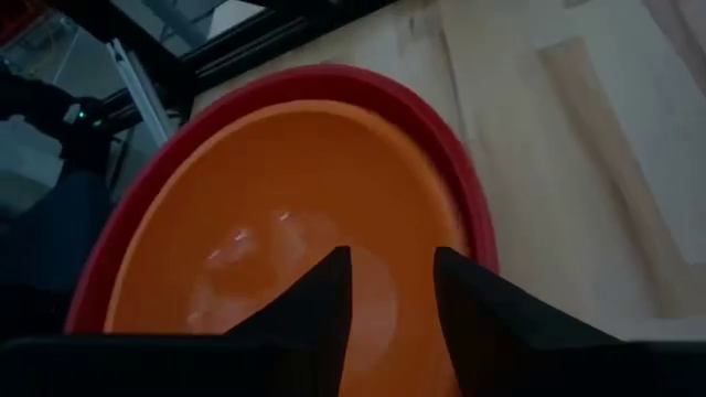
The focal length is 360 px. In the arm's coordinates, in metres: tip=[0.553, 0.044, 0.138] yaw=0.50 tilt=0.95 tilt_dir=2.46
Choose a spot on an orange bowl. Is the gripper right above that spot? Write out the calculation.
Orange bowl: at (310, 180)
Spot straight below the gripper: (478, 326)
Gap right in the image ≈ -0.078 m
Gap up in the image ≈ 0.085 m
Image right, in the arm's axes = (cos(yaw), sin(yaw)) = (cos(0.50), sin(0.50)) = (0.878, 0.479)
Image up, in the arm's axes = (-sin(yaw), cos(yaw)) = (-0.479, 0.878)
Move = gap right × image right + gap up × image up = -0.078 × (0.878, 0.479) + 0.085 × (-0.479, 0.878) = (-0.109, 0.037) m
New position = tip + move = (0.553, 0.044) + (-0.109, 0.037) = (0.444, 0.081) m
Distance to move = √((-0.109)² + 0.037²) = 0.115 m
Lined up (within 0.02 m)? 0.115 ≥ 0.02, so no
